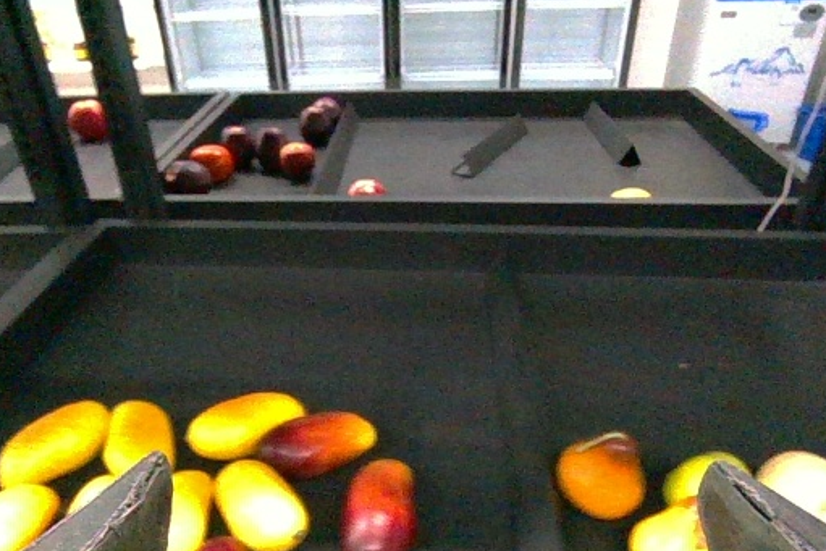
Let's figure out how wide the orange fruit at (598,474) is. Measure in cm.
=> Around 8.0 cm, I'd say.
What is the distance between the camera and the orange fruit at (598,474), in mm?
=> About 582 mm.
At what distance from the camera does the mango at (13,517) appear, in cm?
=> Maybe 54.2 cm.
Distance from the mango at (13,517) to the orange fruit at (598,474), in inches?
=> Straight line: 20.1 in.
